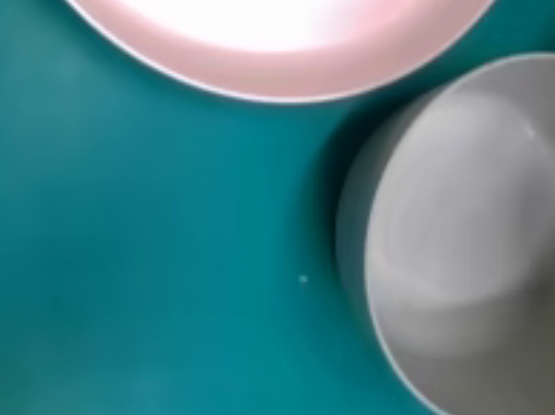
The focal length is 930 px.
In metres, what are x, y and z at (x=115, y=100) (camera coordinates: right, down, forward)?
(-0.050, -0.033, 0.283)

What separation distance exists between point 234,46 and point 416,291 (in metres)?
0.110

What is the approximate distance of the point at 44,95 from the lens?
10.84 inches

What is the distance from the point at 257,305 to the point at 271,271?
0.012 m

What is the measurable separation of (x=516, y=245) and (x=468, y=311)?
0.031m

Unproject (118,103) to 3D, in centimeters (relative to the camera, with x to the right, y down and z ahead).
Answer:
(-4.9, -3.2, 28.4)

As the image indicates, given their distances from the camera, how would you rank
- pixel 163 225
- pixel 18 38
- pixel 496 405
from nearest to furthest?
1. pixel 18 38
2. pixel 163 225
3. pixel 496 405

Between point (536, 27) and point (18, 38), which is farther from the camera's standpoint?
point (536, 27)

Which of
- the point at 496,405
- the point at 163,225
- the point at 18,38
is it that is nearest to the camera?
the point at 18,38

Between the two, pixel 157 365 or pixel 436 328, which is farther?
pixel 436 328

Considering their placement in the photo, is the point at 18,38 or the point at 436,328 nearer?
the point at 18,38

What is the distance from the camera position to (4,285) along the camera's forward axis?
0.279m

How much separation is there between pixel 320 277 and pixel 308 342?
0.90 inches

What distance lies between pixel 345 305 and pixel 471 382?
50 mm

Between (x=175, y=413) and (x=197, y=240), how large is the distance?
58 mm

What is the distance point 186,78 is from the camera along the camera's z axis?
271 mm

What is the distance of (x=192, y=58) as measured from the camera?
0.911 ft

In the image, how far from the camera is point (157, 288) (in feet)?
0.975

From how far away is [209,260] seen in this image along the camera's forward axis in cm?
30.2

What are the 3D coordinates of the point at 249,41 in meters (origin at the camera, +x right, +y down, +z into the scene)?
(-0.009, -0.053, 0.290)

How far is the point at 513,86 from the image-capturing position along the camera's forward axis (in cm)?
31.5

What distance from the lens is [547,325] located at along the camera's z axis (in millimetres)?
341

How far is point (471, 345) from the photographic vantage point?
0.333 meters
